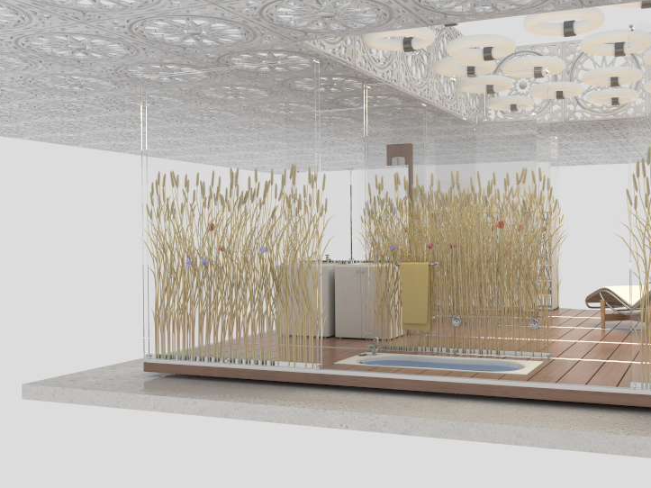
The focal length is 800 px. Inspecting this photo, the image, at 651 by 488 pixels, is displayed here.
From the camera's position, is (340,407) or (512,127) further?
(512,127)

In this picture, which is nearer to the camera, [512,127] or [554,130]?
[512,127]

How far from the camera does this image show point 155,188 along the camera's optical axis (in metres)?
7.42

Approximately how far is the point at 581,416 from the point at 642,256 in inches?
47.7

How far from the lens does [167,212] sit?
7360mm

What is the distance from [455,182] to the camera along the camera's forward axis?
7430mm

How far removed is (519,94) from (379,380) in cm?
287

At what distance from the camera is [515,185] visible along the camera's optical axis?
23.5 feet

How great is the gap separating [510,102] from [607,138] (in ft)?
23.7

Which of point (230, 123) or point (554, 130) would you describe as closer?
point (230, 123)

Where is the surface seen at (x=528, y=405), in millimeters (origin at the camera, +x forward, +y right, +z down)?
(5891, 1521, 1209)

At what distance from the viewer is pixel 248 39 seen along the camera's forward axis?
6812mm

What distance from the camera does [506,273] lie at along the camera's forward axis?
722 centimetres

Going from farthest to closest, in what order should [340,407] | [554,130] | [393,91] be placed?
[554,130]
[393,91]
[340,407]

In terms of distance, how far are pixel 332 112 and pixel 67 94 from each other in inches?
120

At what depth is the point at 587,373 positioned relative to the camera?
6.28 meters

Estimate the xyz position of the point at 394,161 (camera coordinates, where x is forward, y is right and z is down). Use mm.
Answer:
(7700, 671, -797)

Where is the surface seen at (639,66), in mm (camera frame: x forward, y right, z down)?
(5524, 2222, -1259)

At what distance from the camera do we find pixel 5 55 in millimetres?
7462

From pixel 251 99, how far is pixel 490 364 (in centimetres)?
313

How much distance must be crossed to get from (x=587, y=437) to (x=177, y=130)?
439 centimetres

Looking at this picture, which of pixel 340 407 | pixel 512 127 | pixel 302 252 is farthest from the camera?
pixel 512 127

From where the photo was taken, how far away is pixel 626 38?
7.61 metres
